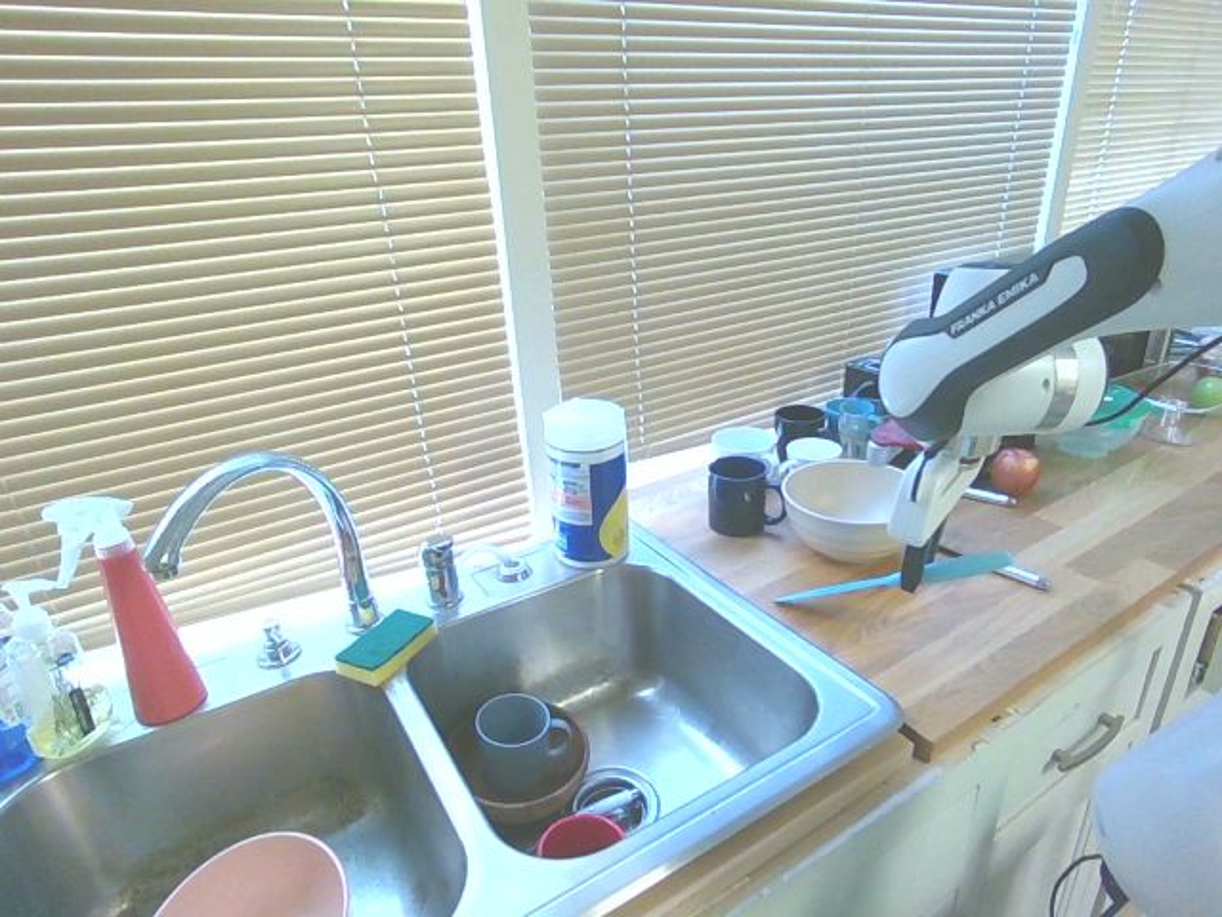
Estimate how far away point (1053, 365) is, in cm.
59.3
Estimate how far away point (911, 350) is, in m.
0.601
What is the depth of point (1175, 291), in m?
0.432
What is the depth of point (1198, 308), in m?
0.435
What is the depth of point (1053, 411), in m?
0.602
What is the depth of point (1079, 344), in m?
0.601
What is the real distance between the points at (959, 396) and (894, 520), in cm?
18.2
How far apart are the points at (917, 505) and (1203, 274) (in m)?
0.321
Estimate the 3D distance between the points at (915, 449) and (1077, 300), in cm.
31.6
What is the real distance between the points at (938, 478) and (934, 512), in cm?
4.4
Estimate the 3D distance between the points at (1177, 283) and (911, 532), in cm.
33.1
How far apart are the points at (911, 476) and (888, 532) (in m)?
0.065
